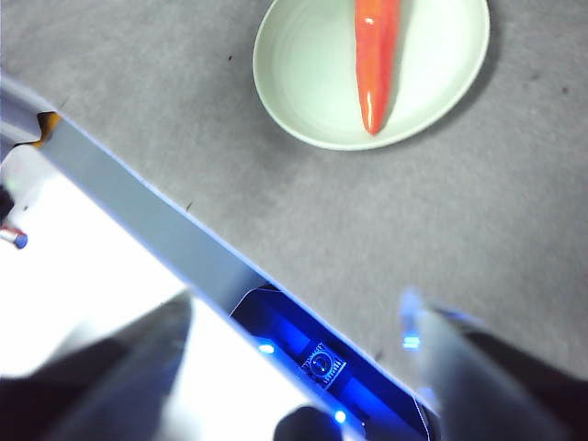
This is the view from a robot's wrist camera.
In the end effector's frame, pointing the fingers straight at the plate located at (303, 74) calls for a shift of 0.3 centimetres right and 5.8 centimetres up.
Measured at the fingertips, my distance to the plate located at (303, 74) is 30.5 centimetres.
